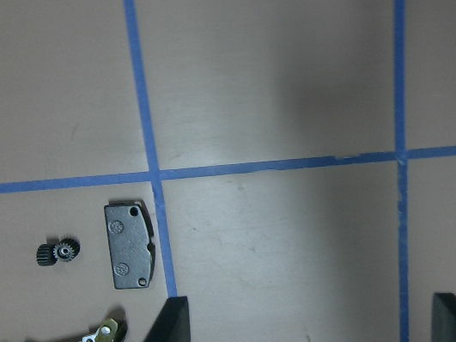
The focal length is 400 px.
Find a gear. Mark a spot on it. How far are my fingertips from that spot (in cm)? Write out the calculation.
Where the fingertips would meet: pixel (307, 303), depth: about 16.0 cm
Gear: pixel (65, 251), depth: about 40.1 cm
Forward = object depth - fingertip depth = 40.1 - 16.0 = 24.1 cm
Right of the fingertips: about -22.5 cm
Down from the fingertips: about 3.4 cm
Straight-line distance = sqrt(forward^2 + right^2 + down^2) = sqrt(24.1^2 + (-22.5)^2 + 3.4^2) = 33.1 cm
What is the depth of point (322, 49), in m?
0.366
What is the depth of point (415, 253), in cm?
41.0
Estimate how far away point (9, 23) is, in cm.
36.0
